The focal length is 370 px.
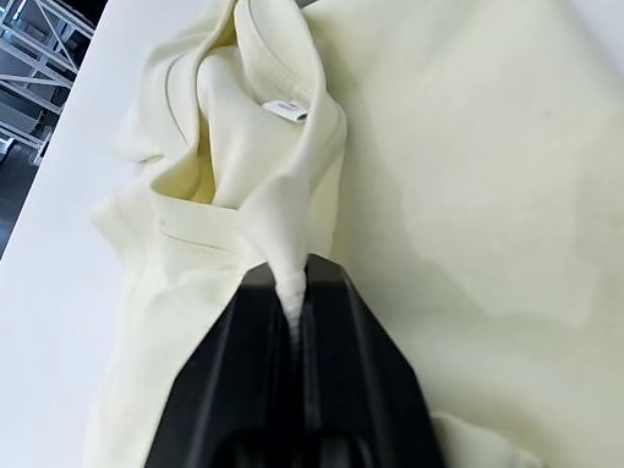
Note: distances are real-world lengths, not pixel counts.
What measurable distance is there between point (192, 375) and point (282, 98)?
112 mm

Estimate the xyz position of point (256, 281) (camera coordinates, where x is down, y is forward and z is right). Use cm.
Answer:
(0.9, 7.1, -1.1)

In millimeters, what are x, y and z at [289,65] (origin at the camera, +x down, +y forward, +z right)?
(-63, 144, -8)

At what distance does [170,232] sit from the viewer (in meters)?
0.14

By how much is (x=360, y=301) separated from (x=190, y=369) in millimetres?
31

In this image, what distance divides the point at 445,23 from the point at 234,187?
0.09 m

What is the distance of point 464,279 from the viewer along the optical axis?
0.300 ft

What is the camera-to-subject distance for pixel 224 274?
12.7cm

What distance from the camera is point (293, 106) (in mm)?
138

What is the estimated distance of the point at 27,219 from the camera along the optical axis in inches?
18.00

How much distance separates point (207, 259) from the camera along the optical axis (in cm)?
13.4

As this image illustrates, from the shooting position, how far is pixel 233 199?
0.427 ft

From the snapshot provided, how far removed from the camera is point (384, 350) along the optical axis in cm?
6.0

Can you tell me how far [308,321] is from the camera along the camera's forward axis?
0.207 feet

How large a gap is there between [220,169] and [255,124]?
0.066 ft

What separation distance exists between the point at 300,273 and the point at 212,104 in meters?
0.09

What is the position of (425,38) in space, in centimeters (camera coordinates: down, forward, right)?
(-6.6, 13.0, 3.9)

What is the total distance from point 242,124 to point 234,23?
0.07 m
